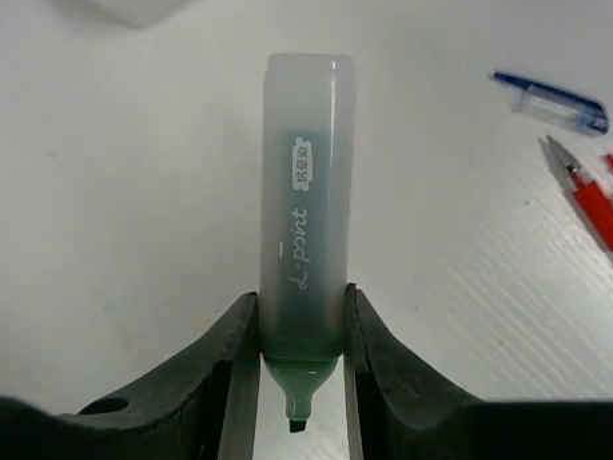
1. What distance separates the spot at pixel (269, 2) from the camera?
About 9.3 inches from the camera.
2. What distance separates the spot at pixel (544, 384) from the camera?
About 8.3 inches from the camera.
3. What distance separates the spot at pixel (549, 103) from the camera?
About 8.3 inches from the camera.
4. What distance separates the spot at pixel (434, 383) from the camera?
About 3.2 inches from the camera.
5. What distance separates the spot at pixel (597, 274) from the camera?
About 8.2 inches from the camera.
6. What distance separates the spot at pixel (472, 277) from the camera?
About 8.5 inches from the camera.
